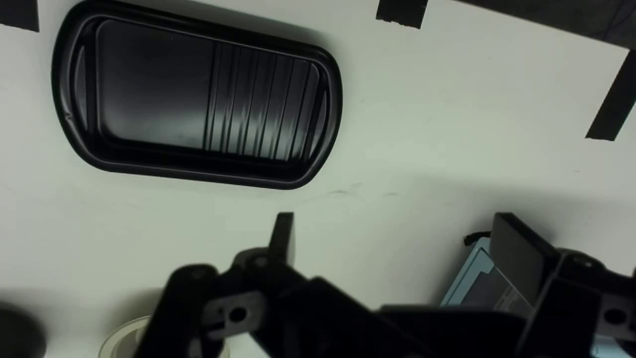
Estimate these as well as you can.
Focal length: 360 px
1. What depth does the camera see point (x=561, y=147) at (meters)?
Looks like 0.480 m.
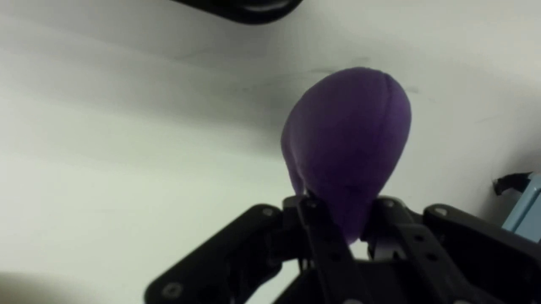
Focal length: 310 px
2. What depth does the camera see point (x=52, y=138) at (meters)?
Looks like 0.177 m.
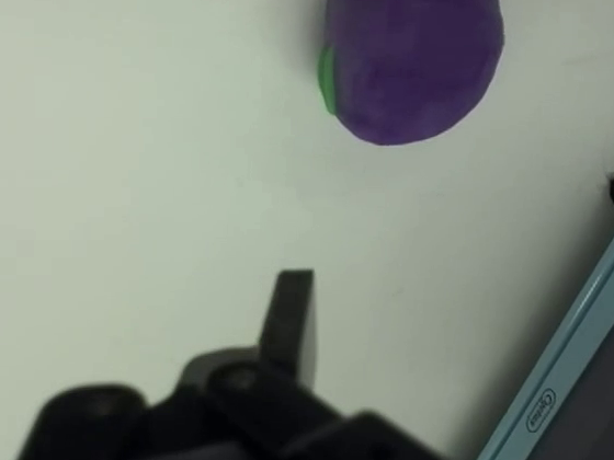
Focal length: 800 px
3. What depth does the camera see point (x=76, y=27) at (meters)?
Looks like 0.306 m.
